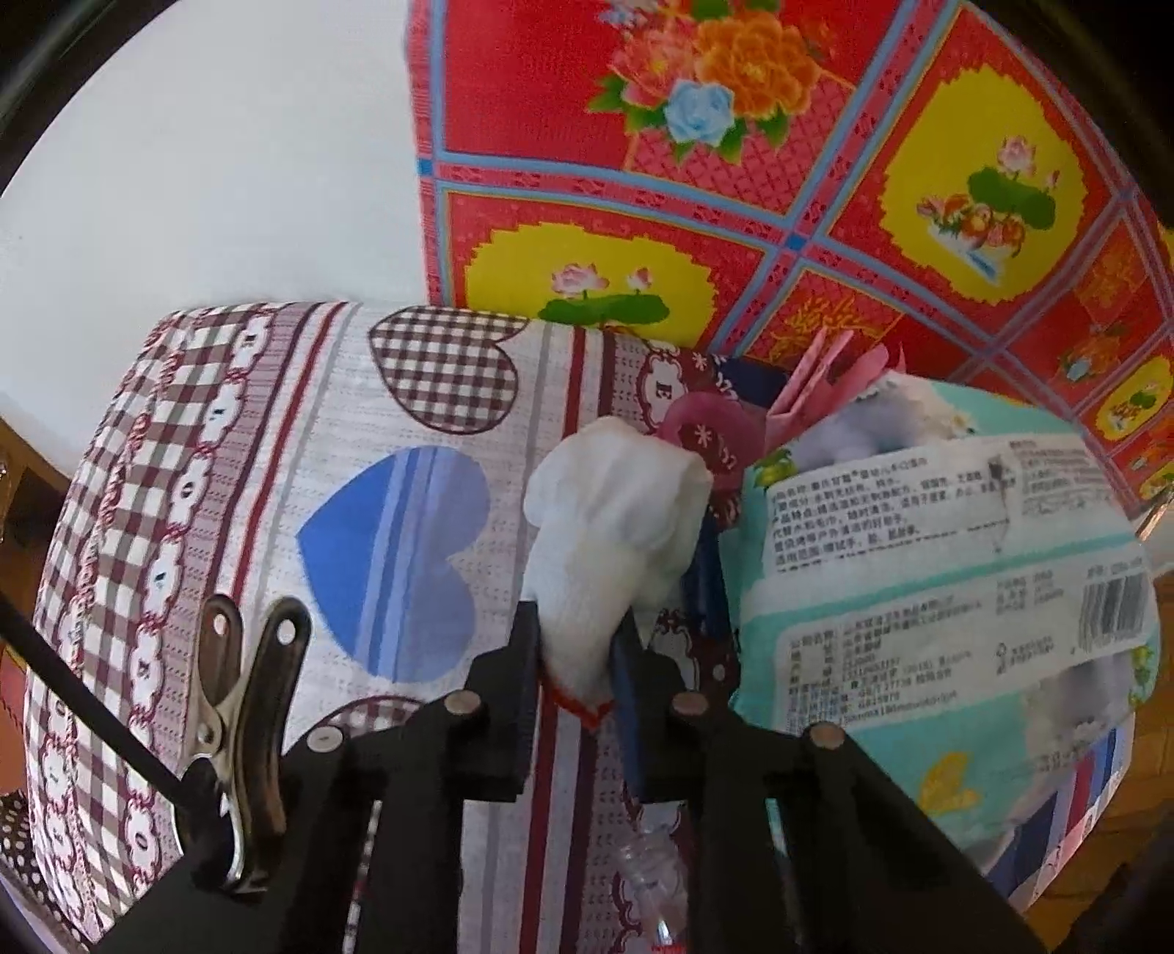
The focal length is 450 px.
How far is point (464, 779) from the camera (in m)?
0.066
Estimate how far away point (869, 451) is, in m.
0.111
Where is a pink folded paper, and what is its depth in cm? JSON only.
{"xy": [822, 375], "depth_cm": 15.5}
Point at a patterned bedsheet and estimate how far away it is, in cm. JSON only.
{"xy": [309, 456], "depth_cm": 15.6}
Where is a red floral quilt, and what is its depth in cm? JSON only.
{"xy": [771, 162], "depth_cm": 11.3}
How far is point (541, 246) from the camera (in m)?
0.162
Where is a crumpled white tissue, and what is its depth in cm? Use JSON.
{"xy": [613, 529], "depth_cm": 11.7}
